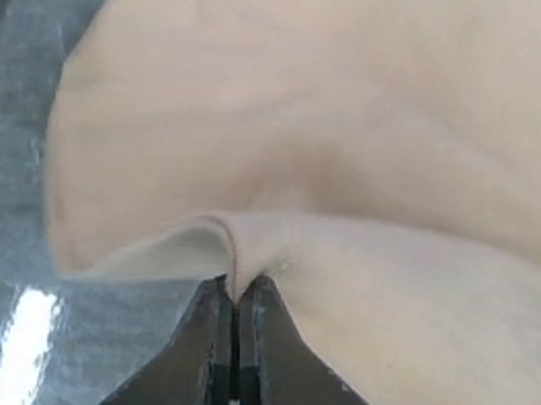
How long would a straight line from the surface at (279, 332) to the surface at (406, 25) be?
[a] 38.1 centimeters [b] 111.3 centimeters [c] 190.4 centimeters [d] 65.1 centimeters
[a]
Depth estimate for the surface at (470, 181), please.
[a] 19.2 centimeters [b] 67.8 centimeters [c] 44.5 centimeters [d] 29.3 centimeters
[c]
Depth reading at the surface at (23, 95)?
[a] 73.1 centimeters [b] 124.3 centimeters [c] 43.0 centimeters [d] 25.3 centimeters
[c]
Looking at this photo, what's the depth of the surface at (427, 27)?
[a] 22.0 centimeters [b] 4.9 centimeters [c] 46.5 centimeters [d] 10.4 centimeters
[c]
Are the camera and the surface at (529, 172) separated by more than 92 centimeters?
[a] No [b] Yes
[a]
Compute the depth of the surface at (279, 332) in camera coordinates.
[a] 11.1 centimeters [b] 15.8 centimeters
[a]
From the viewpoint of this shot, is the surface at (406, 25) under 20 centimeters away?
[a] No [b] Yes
[a]
